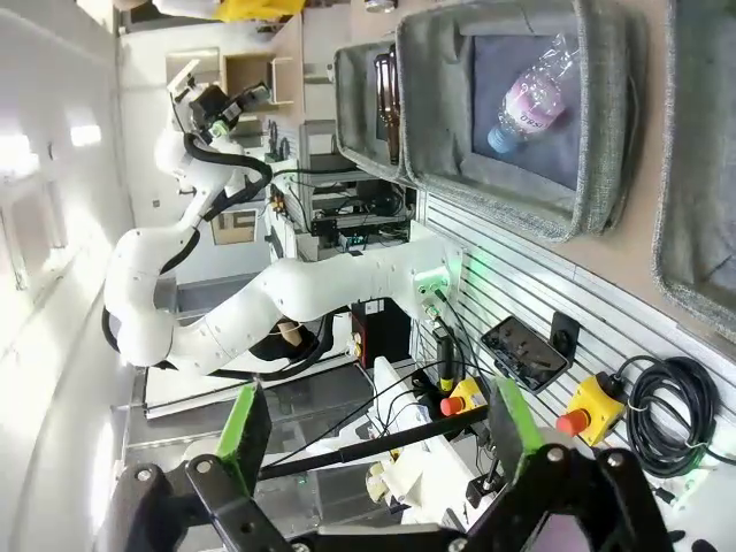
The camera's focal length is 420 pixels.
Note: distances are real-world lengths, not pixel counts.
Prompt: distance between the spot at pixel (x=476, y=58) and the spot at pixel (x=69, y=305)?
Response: Taking depth into account, the spot at pixel (x=476, y=58) and the spot at pixel (x=69, y=305) are 143.6 inches apart.

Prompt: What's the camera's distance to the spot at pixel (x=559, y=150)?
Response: The estimated depth of the spot at pixel (x=559, y=150) from the camera is 15.2 inches.

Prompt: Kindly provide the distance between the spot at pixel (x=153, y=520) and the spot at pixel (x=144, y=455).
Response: The distance from the spot at pixel (x=153, y=520) to the spot at pixel (x=144, y=455) is 140.6 inches.

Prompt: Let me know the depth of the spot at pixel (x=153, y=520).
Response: Relative to the camera, the spot at pixel (x=153, y=520) sits at a depth of 3.1 inches.

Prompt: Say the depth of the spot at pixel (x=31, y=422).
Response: From where the picture was taken, the spot at pixel (x=31, y=422) is about 77.6 inches away.

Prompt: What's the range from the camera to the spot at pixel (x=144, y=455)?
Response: The estimated depth of the spot at pixel (x=144, y=455) from the camera is 112.6 inches.

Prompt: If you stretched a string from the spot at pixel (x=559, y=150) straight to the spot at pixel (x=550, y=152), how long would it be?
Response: Between the spot at pixel (x=559, y=150) and the spot at pixel (x=550, y=152), the distance is 0.6 inches.

